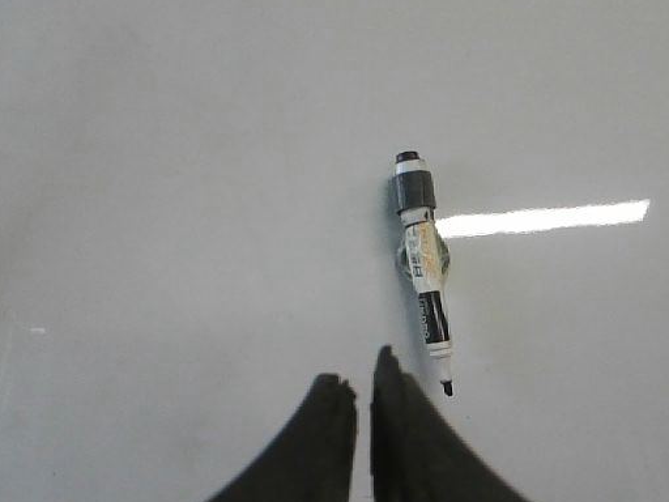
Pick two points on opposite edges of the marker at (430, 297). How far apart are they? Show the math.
Real span ≈ 13.7 cm
Edges: (408, 151), (445, 394)
Apparent span = √((445 - 408)² + (394 - 151)²) = 246 px
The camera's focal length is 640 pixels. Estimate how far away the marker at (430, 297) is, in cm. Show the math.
Distance from the camera = focal length × real span / apparent span = 640 × 13.7 / 246 = 35.6 cm
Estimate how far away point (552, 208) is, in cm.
38.0
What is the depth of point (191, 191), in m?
0.386
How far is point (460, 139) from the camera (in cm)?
38.1
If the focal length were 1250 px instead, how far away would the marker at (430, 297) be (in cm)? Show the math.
Distance from the camera = focal length × real span / apparent span = 1250 × 13.7 / 246 = 69.6 cm
